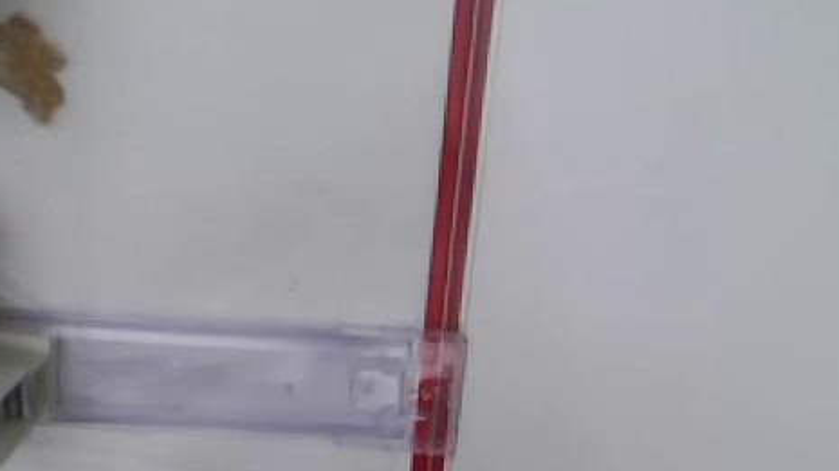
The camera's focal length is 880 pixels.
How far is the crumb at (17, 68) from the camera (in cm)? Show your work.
Physical span: about 1.8 cm
Endpoints: (4, 89), (42, 32)
Span in pixels = sqrt((42 - 4)^2 + (89 - 32)^2) = 69 px
Distance = focal length * physical span / span in pixels = 880 * 1.8 / 69 = 23.0 cm
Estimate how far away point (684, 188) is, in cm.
24.2
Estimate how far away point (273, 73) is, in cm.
22.8
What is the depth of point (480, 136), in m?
0.235
